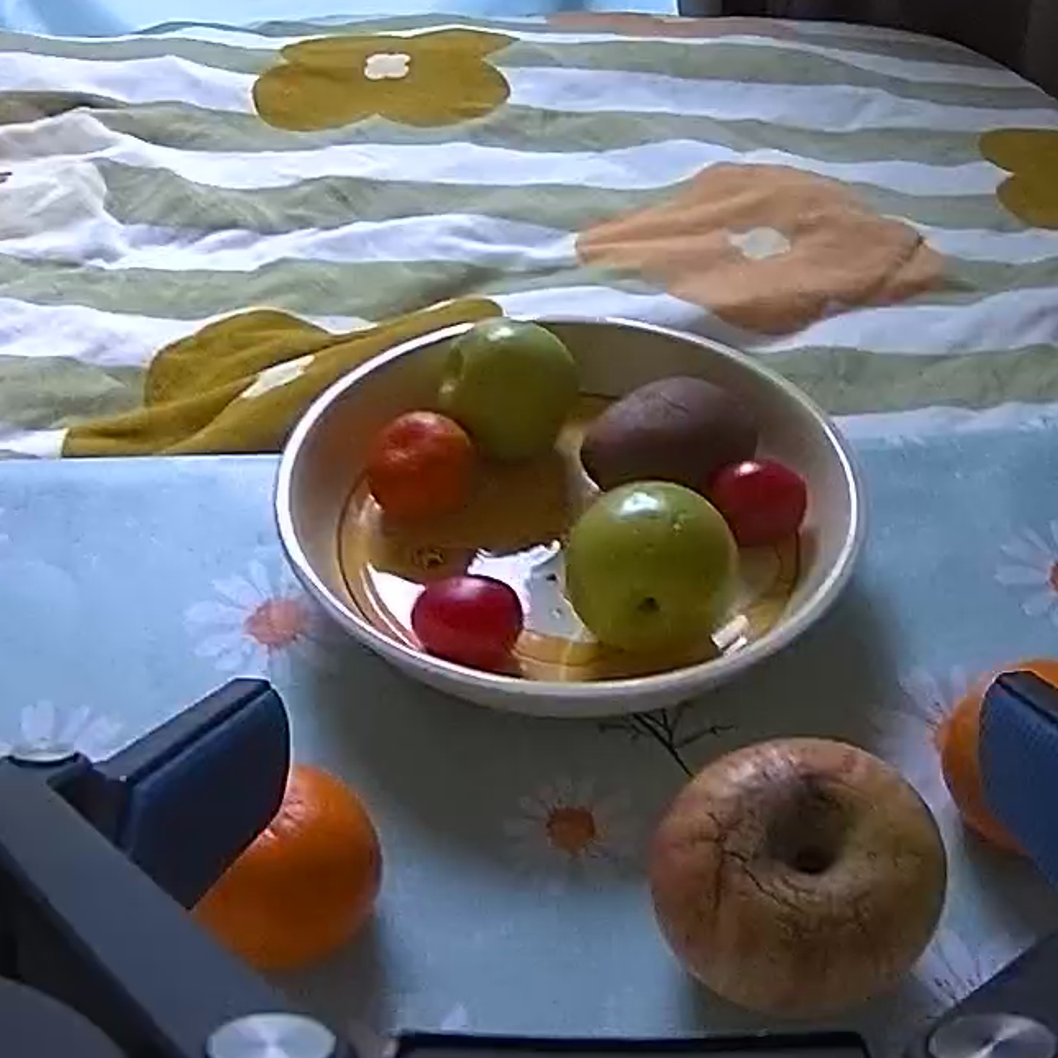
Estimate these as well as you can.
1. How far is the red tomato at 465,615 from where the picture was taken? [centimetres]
36.5 cm
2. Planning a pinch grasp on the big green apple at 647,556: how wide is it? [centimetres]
5.2 cm
